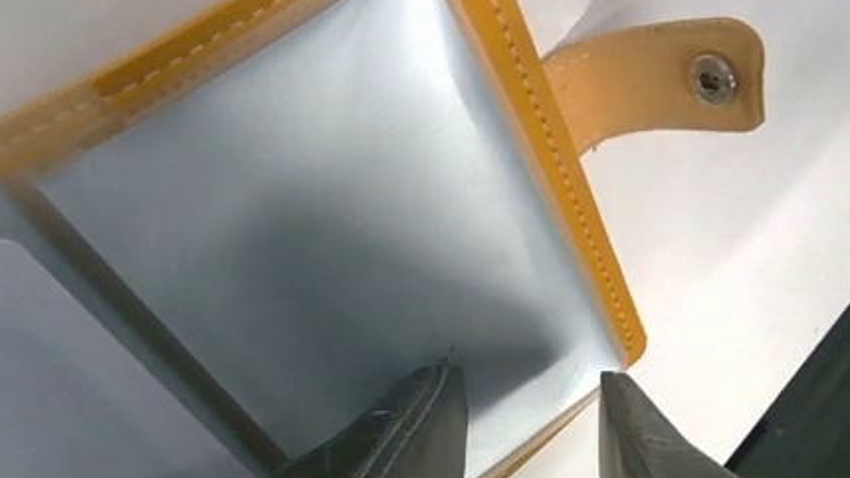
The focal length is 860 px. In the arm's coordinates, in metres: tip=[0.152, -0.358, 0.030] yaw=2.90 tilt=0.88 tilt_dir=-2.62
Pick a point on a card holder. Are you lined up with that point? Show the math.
Card holder: at (306, 171)
Spot straight below the gripper: (476, 358)
Offset right in the picture ≈ -0.030 m
Offset up in the picture ≈ 0.039 m
Picture right, in the arm's axes = (cos(yaw), sin(yaw)) = (cos(2.90), sin(2.90)) = (-0.971, 0.239)
Picture up, in the arm's axes = (-sin(yaw), cos(yaw)) = (-0.239, -0.971)
Move = offset right × picture right + offset up × picture up = -0.030 × (-0.971, 0.239) + 0.039 × (-0.239, -0.971) = (0.020, -0.045) m
Goal = tip + move = (0.152, -0.358) + (0.020, -0.045) = (0.172, -0.403) m
Length of the move = √(0.020² + (-0.045)²) = 0.049 m
Lined up (within 0.02 m)? 0.049 ≥ 0.02, so no
